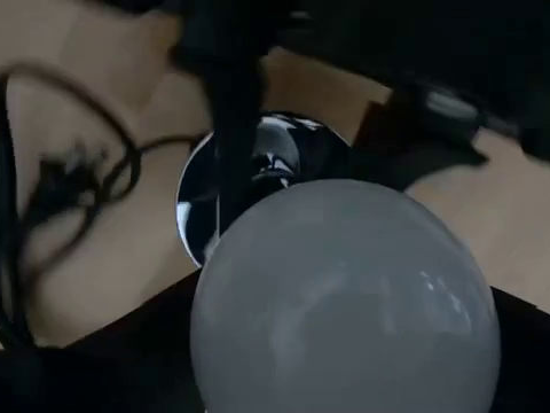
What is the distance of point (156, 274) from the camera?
20.5 cm

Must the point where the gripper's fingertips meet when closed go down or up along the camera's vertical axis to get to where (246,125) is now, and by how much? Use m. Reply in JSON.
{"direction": "up", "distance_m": 0.044}

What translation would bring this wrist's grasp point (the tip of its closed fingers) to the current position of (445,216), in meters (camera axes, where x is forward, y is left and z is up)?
(0.108, -0.086, 0.013)

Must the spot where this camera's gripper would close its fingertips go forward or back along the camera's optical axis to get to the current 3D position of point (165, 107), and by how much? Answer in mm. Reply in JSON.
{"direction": "forward", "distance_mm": 76}

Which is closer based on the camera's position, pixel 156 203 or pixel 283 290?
pixel 283 290

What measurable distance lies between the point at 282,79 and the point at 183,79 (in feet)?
0.158

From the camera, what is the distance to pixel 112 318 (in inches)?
8.21

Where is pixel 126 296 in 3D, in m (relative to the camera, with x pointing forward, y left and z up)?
(0.206, 0.081, -0.049)

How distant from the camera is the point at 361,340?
0.063m

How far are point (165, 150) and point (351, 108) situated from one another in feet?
0.321

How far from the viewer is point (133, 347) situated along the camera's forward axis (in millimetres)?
59

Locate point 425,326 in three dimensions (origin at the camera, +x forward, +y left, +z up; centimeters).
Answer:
(6.2, -2.6, -2.0)

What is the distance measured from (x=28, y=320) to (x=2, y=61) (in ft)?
0.429

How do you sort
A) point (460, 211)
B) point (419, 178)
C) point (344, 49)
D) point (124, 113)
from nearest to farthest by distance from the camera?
point (344, 49) → point (419, 178) → point (124, 113) → point (460, 211)

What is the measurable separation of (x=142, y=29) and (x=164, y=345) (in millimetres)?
159

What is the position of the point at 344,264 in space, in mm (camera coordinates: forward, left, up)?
(64, -12, -10)

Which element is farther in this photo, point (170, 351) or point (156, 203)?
point (156, 203)

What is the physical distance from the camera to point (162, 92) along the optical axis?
0.182 m

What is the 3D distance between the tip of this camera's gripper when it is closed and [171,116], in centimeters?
12.0

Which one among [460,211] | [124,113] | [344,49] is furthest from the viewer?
[460,211]

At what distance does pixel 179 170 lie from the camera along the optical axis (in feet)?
0.630

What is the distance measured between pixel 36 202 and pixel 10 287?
0.048 meters

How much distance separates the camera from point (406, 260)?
2.50 inches

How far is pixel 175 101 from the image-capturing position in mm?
184

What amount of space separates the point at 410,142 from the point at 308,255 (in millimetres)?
86

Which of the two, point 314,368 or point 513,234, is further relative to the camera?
point 513,234

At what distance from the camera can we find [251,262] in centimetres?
6.8
